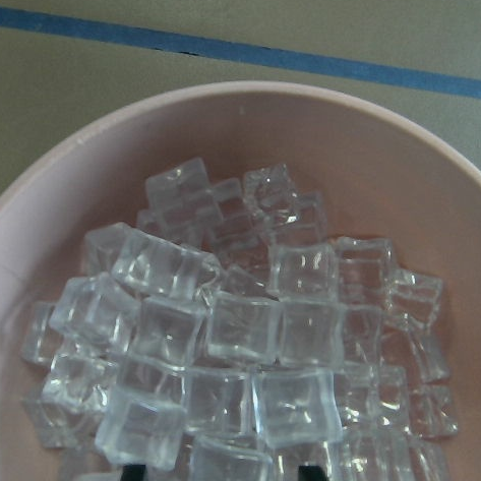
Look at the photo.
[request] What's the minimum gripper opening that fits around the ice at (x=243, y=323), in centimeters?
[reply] 2.6 cm
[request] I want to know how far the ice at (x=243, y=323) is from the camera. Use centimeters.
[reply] 17.4 cm
